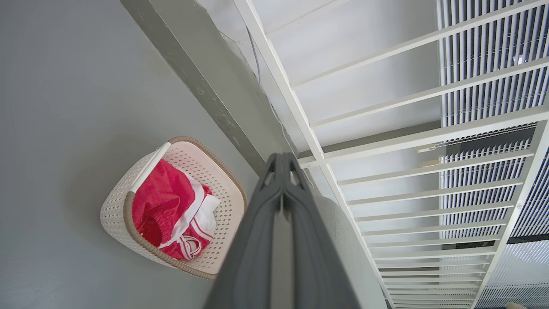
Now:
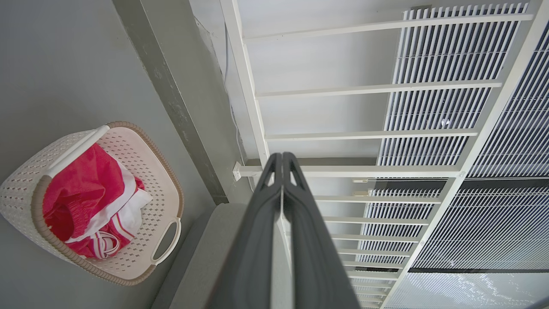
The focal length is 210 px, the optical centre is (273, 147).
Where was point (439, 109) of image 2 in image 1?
[506, 43]
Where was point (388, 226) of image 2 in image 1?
[472, 194]
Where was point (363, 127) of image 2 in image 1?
[417, 87]
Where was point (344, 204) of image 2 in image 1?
[413, 178]
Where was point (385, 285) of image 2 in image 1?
[482, 261]
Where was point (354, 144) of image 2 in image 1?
[410, 111]
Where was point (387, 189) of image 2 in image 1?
[462, 152]
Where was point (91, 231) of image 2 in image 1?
[176, 236]
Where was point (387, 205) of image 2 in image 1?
[466, 170]
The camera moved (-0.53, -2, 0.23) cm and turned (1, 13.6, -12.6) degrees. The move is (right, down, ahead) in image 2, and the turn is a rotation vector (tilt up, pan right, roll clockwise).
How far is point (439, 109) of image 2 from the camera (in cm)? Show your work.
Same point in image 1: (506, 43)
Lens distortion: too large to triangulate
Depth ≈ 72.9 cm
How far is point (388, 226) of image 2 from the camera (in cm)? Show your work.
Same point in image 1: (472, 194)
Lens distortion: too large to triangulate
Depth ≈ 116.8 cm
